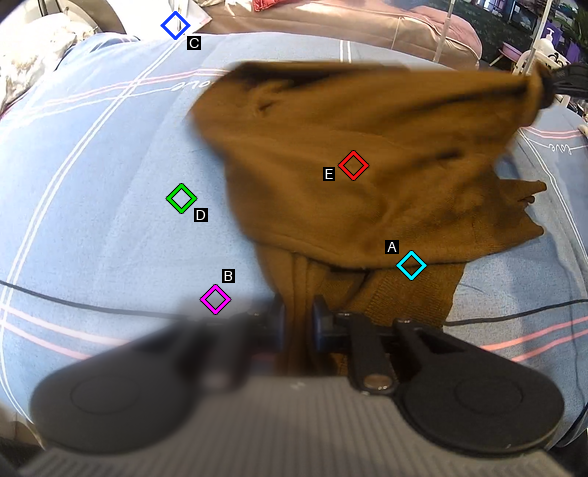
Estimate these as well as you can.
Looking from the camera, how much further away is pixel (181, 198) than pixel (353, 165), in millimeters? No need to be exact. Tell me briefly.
26 mm more distance.
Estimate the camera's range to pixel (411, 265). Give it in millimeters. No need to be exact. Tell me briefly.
157 mm.
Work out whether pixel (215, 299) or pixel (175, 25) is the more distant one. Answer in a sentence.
My answer is pixel (175, 25).
